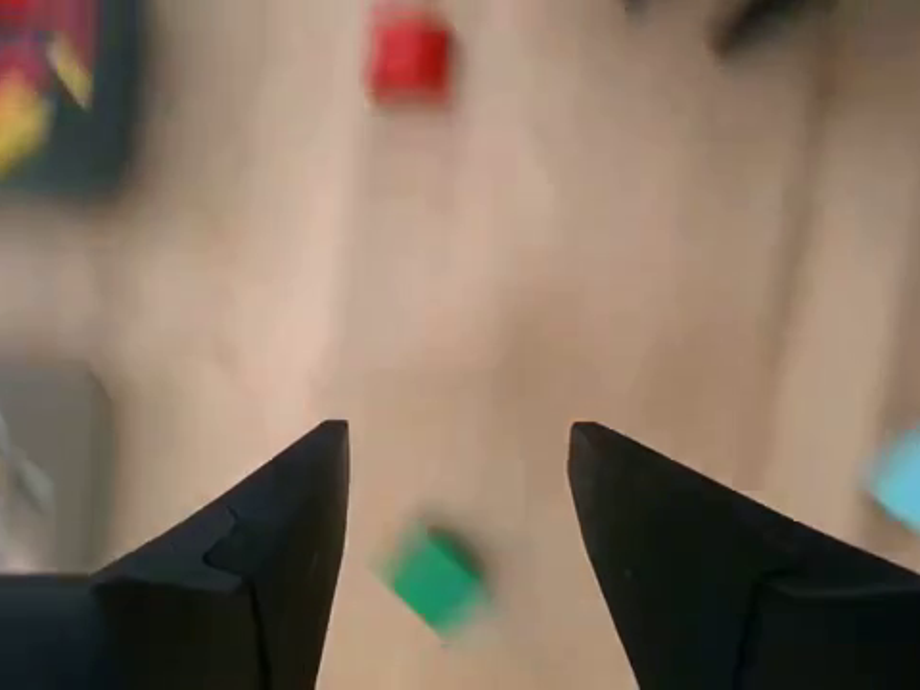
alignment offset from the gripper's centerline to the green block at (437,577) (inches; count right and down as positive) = (0.2, 4.9)
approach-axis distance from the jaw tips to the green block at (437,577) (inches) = 4.6
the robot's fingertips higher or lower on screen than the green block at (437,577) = higher
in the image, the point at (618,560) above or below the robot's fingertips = below
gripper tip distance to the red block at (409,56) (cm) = 20.8
